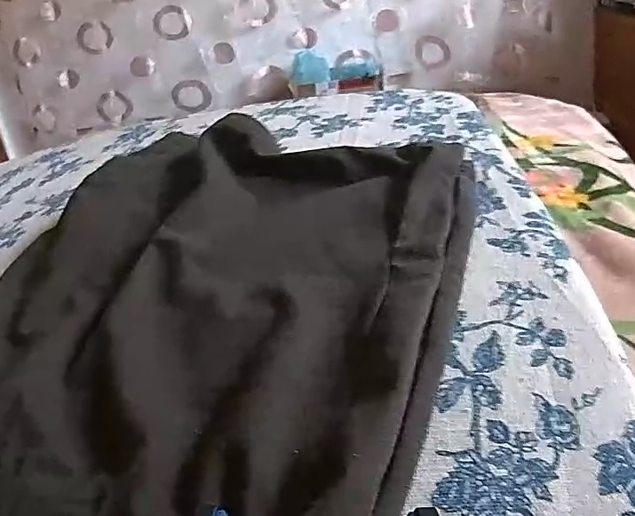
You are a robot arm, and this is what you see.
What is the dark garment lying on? The dark garment is lying on a white cover with blue flowers.
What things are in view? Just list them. dark garment, blue-flowered cover, pink floral fabric, circle-patterned wall, small blue and red items
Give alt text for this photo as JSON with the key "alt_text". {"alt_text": "A dark garment laid on a white cloth with blue flowers, in front of a wall patterned with circles"}
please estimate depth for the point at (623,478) About 13.8 centimeters.
